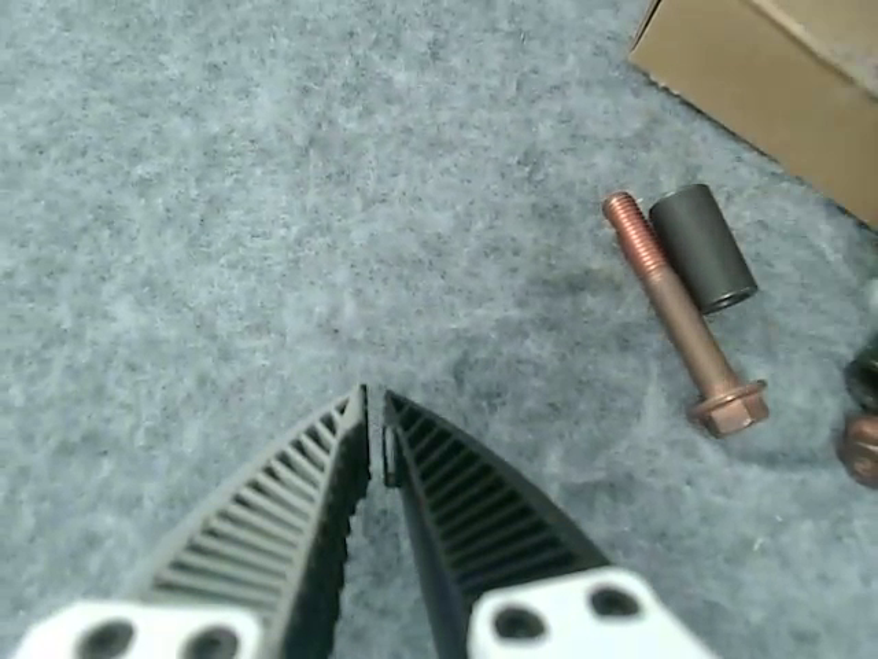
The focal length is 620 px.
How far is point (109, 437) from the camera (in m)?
0.157
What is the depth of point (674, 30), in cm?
19.2
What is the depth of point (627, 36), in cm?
22.3
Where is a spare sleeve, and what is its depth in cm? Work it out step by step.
Position in the image: (703, 250)
Opposite edges: (674, 193), (729, 305)
Size in the image = sqrt((729 - 674)^2 + (305 - 193)^2) = 125 px
Physical size ≈ 3.6 cm
Distance = focal length * physical size / size in the image = 620 * 3.6 / 125 = 17.9 cm
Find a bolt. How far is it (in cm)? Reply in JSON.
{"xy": [679, 323], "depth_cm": 17.1}
